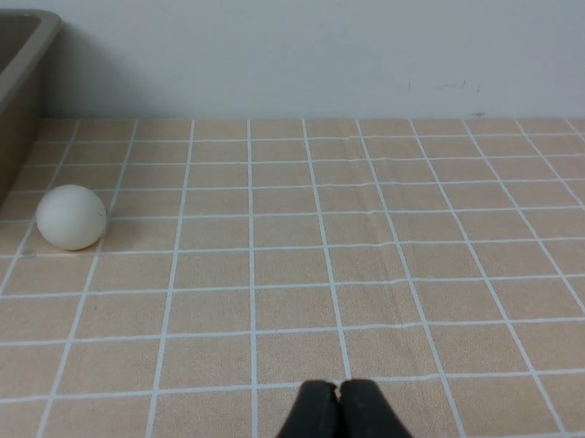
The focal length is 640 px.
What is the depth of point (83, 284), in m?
0.386
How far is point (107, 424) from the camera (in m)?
0.303
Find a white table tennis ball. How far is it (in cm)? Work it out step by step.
Location: (70, 207)
Opposite edges: (46, 193), (95, 241)
Apparent span = √((95 - 46)² + (241 - 193)²) = 69 px
Real span ≈ 4.0 cm
Distance from the camera = focal length × real span / apparent span = 640 × 4.0 / 69 = 37.1 cm
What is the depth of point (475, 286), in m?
0.387
